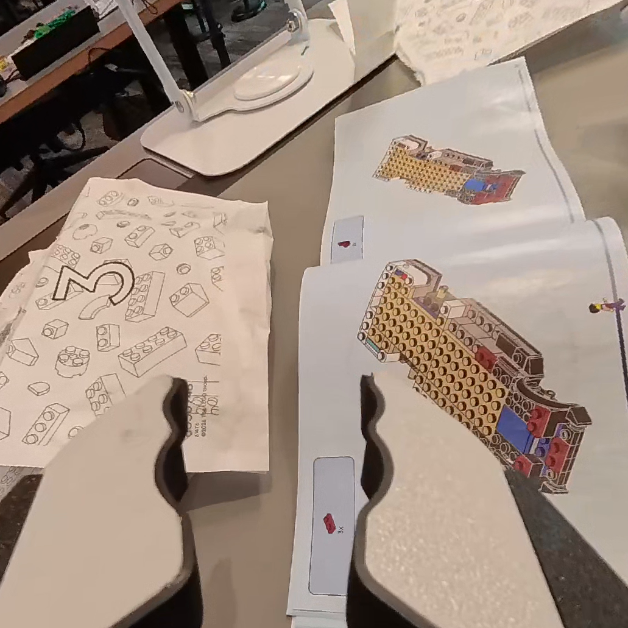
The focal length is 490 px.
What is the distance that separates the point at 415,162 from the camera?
1.116 ft

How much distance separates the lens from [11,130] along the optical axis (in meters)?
1.475

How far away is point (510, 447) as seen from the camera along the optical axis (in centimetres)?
18.2

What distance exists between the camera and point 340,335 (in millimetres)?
215

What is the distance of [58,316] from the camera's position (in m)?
0.232

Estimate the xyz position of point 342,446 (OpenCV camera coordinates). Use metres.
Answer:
(0.011, 0.057, 0.197)

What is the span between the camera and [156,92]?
1.878m

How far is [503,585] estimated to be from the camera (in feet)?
0.216

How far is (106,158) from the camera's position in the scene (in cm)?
50.6

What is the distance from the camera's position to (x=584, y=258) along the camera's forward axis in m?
0.205
